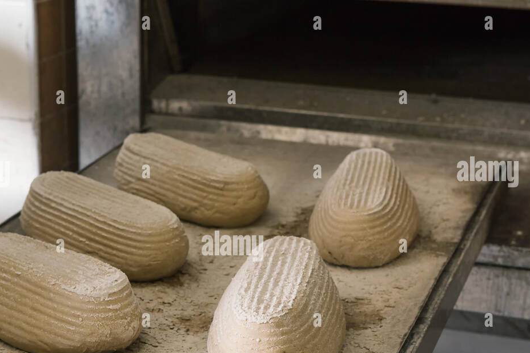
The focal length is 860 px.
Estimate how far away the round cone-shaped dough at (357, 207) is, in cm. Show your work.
Edges: (365, 147), (365, 267)
True size ≈ 24.2 cm
Size in pixels = 267 - 147 = 120 px
Depth = focal length * true size / size in pixels = 860 * 24.2 / 120 = 173.4 cm
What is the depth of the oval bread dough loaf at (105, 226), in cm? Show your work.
Edges: (27, 194), (187, 259)
True size ≈ 33.3 cm
Size in pixels = sqrt((187 - 27)^2 + (259 - 194)^2) = 173 px
Depth = focal length * true size / size in pixels = 860 * 33.3 / 173 = 165.5 cm
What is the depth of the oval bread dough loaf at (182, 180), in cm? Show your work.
Edges: (116, 157), (267, 207)
True size ≈ 35.4 cm
Size in pixels = sqrt((267 - 116)^2 + (207 - 157)^2) = 159 px
Depth = focal length * true size / size in pixels = 860 * 35.4 / 159 = 191.5 cm
